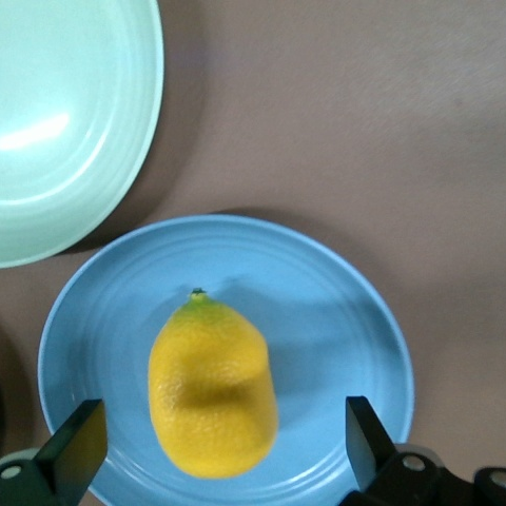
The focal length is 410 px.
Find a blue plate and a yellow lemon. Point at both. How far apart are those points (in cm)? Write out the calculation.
Blue plate: pixel (334, 317), depth ~ 21.2 cm
Yellow lemon: pixel (214, 386), depth ~ 16.8 cm
Gap across the image ~ 6.2 cm
Depth gap = 21.2 - 16.8 = 4.4 cm
Distance = sqrt(gap across the image**2 + depth gap**2) = sqrt(6.2**2 + 4.4**2) = 7.6 cm
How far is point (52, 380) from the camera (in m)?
0.22
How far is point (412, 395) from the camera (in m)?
0.20
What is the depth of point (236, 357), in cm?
17.5
